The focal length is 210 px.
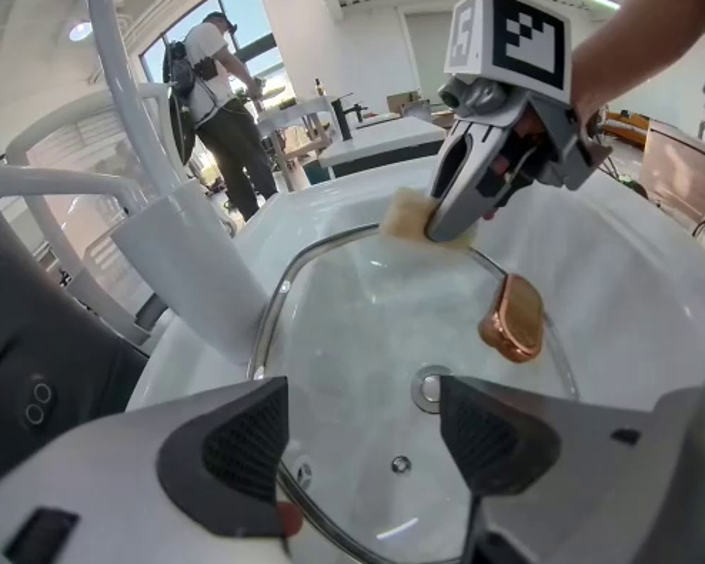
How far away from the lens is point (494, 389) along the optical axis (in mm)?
61

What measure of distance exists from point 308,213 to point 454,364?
0.280m

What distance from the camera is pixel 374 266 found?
0.319 meters

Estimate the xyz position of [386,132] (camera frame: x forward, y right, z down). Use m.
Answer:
(0.752, 0.132, -0.615)

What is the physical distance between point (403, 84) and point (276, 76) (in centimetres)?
244.4

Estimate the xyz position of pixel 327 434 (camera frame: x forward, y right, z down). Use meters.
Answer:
(0.144, -0.020, 0.116)

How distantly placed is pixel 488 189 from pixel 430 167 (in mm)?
183

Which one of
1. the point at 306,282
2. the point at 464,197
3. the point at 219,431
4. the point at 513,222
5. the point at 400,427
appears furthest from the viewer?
the point at 513,222

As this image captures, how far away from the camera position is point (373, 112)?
3.386 meters

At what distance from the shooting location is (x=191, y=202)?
0.306ft

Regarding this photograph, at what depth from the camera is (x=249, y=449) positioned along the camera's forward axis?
2.08 inches

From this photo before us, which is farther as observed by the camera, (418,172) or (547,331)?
(418,172)

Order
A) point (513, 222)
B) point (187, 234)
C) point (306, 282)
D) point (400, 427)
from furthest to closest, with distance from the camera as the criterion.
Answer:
point (513, 222) > point (400, 427) > point (306, 282) > point (187, 234)

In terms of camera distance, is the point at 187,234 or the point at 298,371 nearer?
the point at 187,234

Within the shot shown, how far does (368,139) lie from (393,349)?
765mm

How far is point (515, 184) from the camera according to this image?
151 millimetres

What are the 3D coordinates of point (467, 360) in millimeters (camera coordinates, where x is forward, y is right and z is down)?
(241, 142, 101)

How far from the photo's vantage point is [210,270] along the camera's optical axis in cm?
10.6

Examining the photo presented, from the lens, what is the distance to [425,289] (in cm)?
31.6

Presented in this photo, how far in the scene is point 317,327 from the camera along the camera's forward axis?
0.582 ft

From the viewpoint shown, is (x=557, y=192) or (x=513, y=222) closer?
(x=557, y=192)

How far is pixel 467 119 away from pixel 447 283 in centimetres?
22.8

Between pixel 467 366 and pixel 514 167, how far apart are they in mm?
224
